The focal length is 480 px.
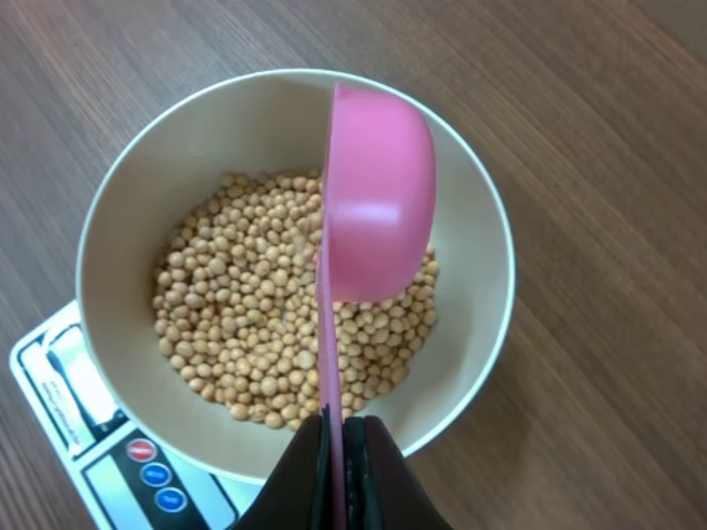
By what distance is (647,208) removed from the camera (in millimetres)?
310

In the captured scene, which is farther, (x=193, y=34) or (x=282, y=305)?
(x=193, y=34)

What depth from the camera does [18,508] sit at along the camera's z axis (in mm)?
243

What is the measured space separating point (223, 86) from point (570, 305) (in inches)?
8.98

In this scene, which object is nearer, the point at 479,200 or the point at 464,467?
the point at 479,200

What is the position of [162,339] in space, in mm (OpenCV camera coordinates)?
(-85, 33, 210)

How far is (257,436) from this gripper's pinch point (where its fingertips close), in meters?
0.116

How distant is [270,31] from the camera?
0.340 metres

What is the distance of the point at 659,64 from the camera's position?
345 millimetres

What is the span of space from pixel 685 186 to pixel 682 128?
45mm

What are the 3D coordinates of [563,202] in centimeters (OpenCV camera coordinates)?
(13.5, -4.0, 30.9)

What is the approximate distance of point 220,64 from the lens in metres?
0.330

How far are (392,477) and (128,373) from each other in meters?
0.144

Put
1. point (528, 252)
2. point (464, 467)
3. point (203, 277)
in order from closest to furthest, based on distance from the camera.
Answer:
point (203, 277)
point (464, 467)
point (528, 252)

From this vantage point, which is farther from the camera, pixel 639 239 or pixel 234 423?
pixel 639 239

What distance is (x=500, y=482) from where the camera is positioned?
0.257m

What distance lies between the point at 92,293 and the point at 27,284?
13.7 cm

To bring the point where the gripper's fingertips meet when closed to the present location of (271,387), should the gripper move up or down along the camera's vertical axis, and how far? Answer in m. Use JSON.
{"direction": "down", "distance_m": 0.020}

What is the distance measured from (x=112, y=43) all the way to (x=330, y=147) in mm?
290

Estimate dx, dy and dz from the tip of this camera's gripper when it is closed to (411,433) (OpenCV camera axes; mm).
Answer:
(23, 27, 79)

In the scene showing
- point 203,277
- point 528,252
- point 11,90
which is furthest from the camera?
point 11,90

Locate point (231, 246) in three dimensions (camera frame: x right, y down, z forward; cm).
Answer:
(-5.9, -0.9, 22.9)

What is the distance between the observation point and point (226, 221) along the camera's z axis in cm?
23.2

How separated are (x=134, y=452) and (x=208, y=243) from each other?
113 millimetres

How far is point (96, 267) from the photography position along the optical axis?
18.4cm

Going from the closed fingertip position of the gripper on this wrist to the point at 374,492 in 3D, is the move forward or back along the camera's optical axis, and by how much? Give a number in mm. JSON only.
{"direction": "back", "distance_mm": 30}

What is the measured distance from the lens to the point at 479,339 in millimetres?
188
